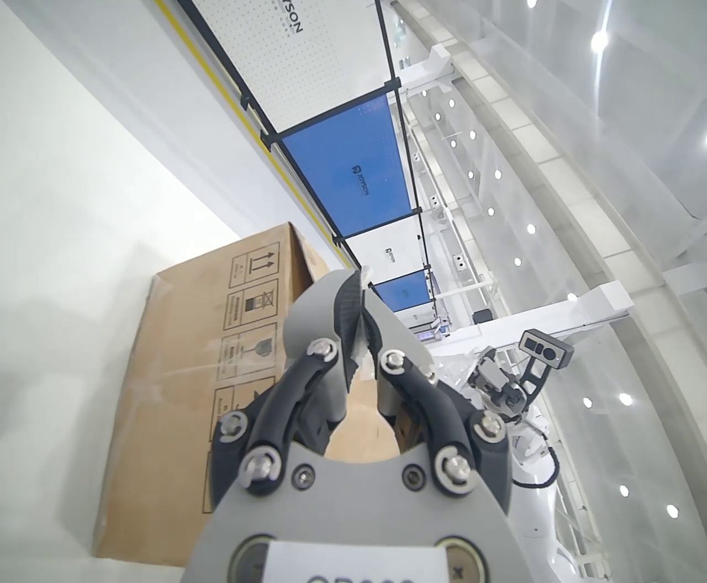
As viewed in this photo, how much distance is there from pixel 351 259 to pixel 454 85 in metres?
6.117

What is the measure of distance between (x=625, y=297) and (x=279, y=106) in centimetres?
558.6

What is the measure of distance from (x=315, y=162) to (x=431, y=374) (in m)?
2.621

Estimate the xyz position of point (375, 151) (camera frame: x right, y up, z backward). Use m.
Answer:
(0.134, 1.282, -2.391)

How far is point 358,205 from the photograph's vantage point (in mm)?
2907

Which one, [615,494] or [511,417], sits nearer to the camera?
[511,417]

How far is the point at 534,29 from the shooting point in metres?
4.472

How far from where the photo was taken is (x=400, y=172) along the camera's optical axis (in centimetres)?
263.0

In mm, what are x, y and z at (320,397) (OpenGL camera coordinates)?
(-13, -35, -86)

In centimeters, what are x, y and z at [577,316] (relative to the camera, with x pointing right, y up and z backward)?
(398.6, -45.6, -470.5)

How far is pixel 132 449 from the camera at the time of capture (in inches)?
6.98

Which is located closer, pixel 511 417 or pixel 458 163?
pixel 511 417

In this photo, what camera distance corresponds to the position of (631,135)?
3.667 m

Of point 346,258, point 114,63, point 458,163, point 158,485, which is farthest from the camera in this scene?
point 458,163

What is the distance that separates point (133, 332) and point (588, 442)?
25.254ft

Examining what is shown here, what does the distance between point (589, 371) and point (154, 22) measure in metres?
7.490

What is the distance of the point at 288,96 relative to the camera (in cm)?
189.2

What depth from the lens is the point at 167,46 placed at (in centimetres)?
124.9

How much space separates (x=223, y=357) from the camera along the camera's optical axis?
18.9 centimetres

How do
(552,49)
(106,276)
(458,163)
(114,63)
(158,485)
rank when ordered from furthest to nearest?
(458,163) > (552,49) > (114,63) > (106,276) > (158,485)

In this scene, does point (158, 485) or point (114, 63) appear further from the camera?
point (114, 63)

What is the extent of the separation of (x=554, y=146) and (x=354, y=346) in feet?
22.382

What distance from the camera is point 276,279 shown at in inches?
8.11
